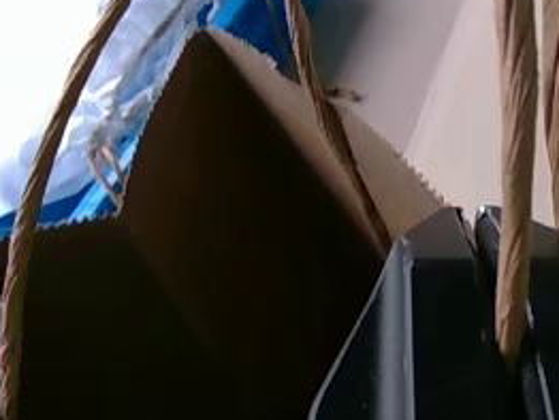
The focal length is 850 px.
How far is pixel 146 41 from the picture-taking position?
0.473 meters

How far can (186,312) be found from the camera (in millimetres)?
210

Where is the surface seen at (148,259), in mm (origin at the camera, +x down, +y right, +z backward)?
(11, -30, -202)

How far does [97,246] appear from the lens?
7.74 inches

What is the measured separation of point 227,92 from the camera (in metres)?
0.211

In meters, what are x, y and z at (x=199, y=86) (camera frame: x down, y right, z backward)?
(-0.030, -0.019, -0.209)

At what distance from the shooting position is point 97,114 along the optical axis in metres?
0.426

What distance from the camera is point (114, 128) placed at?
1.384ft

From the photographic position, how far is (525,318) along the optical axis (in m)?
0.068

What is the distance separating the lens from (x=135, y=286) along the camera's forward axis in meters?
0.204

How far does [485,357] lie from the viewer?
6.4cm
